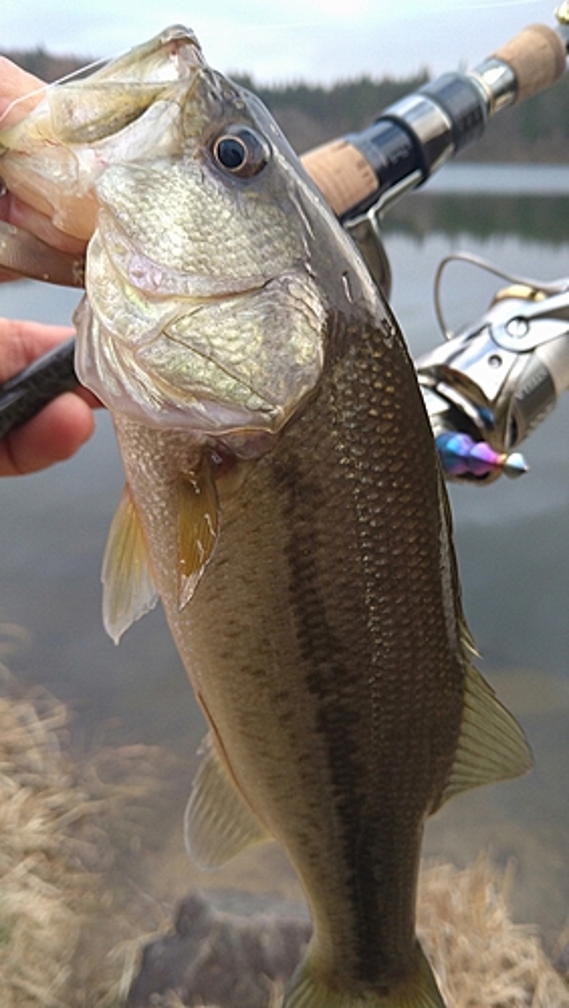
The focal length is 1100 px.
Quick check: width of the cork rod grip at (342, 174) (inches)? Roughly 1.0 inches.
